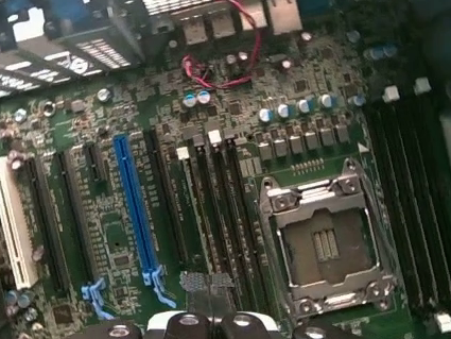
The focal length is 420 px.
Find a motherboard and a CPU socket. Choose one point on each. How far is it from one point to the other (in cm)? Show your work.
Motherboard: pixel (285, 195), depth: about 27.2 cm
CPU socket: pixel (328, 240), depth: about 27.6 cm
Gap in the image plane: about 4.3 cm
Depth gap = 27.6 - 27.2 = 0.4 cm
Straight-line distance = sqrt(gap in the image plane^2 + depth gap^2) = sqrt(4.3^2 + 0.4^2) = 4.3 cm
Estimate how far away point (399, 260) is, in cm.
27.3
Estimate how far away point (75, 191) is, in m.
0.275
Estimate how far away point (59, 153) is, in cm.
27.2
